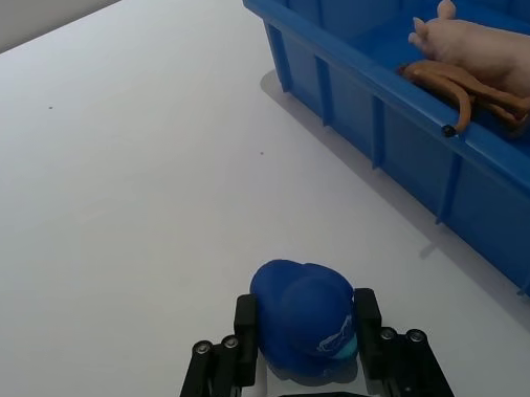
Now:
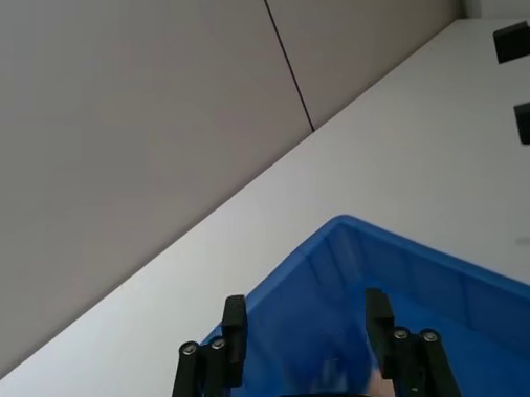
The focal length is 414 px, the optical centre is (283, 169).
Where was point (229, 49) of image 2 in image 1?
out of view
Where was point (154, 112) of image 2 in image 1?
out of view
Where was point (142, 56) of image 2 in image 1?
out of view
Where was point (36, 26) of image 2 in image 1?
out of view
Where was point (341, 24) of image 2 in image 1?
out of view
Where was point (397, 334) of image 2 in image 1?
on the gripper
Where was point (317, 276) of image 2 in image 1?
out of view
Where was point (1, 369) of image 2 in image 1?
[25, 30]
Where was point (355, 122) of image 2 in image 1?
out of view
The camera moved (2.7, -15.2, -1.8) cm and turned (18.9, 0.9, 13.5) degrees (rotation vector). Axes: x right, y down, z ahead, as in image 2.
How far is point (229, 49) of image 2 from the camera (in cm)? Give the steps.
In image 1: out of view, so can't triangulate
Depth ~ 53.1 cm
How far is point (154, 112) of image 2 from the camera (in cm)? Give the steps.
In image 1: out of view, so can't triangulate
Depth ~ 48.8 cm
